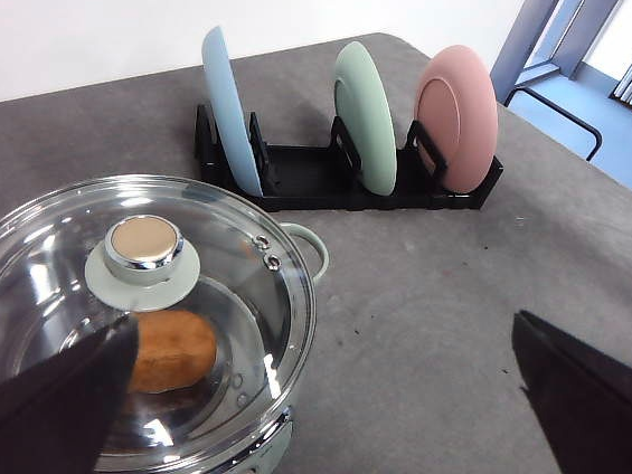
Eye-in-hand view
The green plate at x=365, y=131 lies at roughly 23.5 inches from the camera.
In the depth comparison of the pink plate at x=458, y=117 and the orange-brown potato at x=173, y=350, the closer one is the orange-brown potato.
